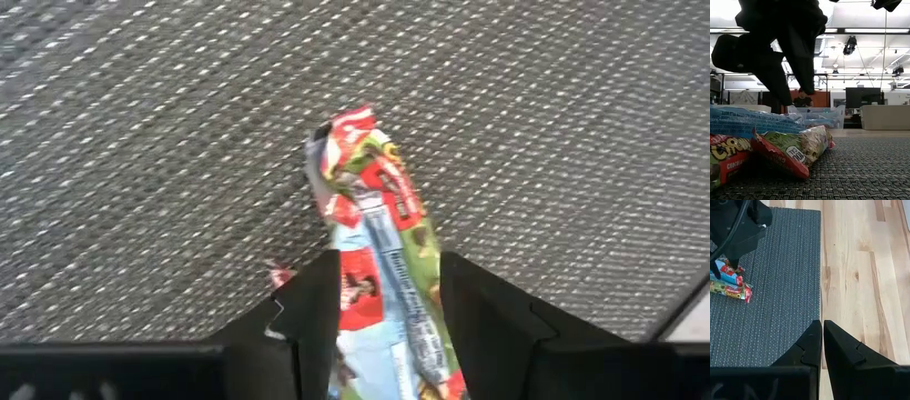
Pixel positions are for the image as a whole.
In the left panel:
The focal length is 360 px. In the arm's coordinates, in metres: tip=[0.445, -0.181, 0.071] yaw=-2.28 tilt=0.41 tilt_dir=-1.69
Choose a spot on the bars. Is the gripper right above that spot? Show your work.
Bars: pixel (377, 224)
Spot straight below the gripper: (363, 248)
Error right in the picture ≈ 0.008 m
Error up in the picture ≈ 0.007 m
Picture right, in the arm's axes = (cos(yaw), sin(yaw)) = (cos(-2.28), sin(-2.28)) = (-0.651, -0.759)
Picture up, in the arm's axes = (-sin(yaw), cos(yaw)) = (0.759, -0.651)
Move = error right × picture right + error up × picture up = 0.008 × (-0.651, -0.759) + 0.007 × (0.759, -0.651) = (0.000, -0.011) m
Goal = tip + move = (0.445, -0.181) + (0.000, -0.011) = (0.445, -0.192) m
Length of the move = √(0.000² + (-0.011)²) = 0.011 m
Lined up (within 0.02 m)? 0.011 < 0.02, so yes
